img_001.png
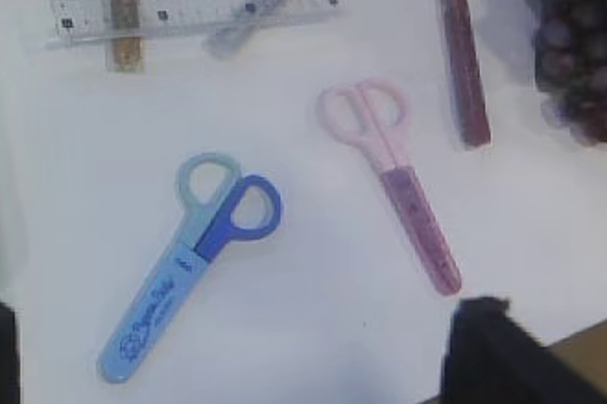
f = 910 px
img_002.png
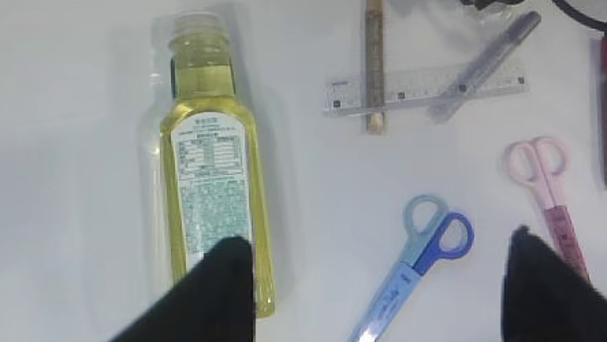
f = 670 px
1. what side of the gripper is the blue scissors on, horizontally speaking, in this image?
Right.
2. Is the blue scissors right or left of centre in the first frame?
Left.
